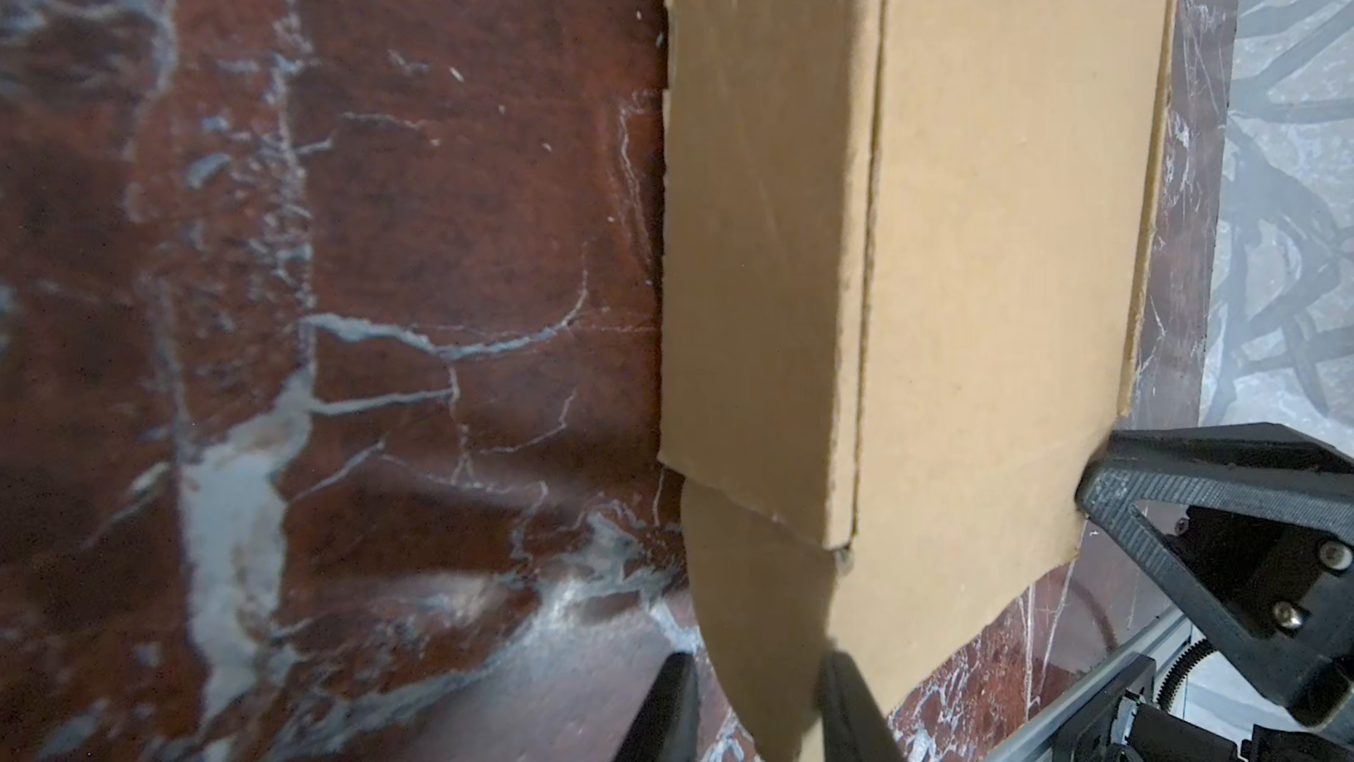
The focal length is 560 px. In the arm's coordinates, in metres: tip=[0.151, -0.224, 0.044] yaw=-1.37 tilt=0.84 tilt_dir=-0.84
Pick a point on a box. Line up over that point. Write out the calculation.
Box: pixel (920, 27)
Where the gripper would land: (630, 606)
Gap right in the image ≈ 0.021 m
Gap up in the image ≈ 0.102 m
Image right, in the arm's axes = (cos(yaw), sin(yaw)) = (cos(-1.37), sin(-1.37)) = (0.199, -0.980)
Image up, in the arm's axes = (-sin(yaw), cos(yaw)) = (0.980, 0.199)
Move = gap right × image right + gap up × image up = 0.021 × (0.199, -0.980) + 0.102 × (0.980, 0.199) = (0.104, 0.000) m
Goal = tip + move = (0.151, -0.224) + (0.104, 0.000) = (0.255, -0.224) m
Length of the move = √(0.104² + 0.000²) = 0.104 m
Lined up to begin with (within 0.02 m)? 0.104 ≥ 0.02, so no
